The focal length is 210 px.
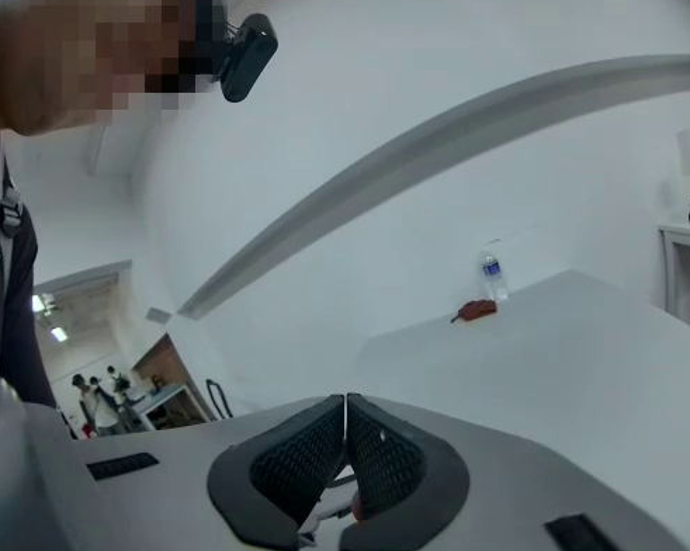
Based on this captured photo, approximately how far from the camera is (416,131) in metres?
0.604

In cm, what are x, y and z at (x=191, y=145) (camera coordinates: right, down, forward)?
(-84.3, -74.5, 93.6)

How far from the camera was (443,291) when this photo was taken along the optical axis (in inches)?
31.72

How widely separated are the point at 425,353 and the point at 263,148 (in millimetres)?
991

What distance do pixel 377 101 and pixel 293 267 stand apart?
773 millimetres

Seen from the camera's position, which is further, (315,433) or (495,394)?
(495,394)

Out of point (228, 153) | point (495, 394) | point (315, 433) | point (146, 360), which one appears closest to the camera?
point (315, 433)

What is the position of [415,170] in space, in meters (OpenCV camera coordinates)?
(0.257, -0.385, 0.725)

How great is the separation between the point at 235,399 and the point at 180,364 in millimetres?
1056

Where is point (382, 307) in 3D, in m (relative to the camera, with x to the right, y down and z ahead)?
(0.167, 0.137, 0.913)

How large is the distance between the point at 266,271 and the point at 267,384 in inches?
33.99

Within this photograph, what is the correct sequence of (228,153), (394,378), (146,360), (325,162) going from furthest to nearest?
1. (146,360)
2. (228,153)
3. (325,162)
4. (394,378)

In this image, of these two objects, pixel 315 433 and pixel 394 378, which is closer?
pixel 315 433

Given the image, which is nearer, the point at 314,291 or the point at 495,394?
the point at 495,394

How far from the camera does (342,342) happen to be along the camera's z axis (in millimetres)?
1037

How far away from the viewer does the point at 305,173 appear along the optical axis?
0.733m

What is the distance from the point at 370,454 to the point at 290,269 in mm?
1006

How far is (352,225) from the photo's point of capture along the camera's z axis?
86.5 centimetres

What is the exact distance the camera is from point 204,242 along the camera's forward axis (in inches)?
41.01

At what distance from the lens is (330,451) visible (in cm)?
8.0

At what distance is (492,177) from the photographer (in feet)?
2.069

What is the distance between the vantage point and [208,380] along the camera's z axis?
1389 mm

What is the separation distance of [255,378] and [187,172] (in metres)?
1.460
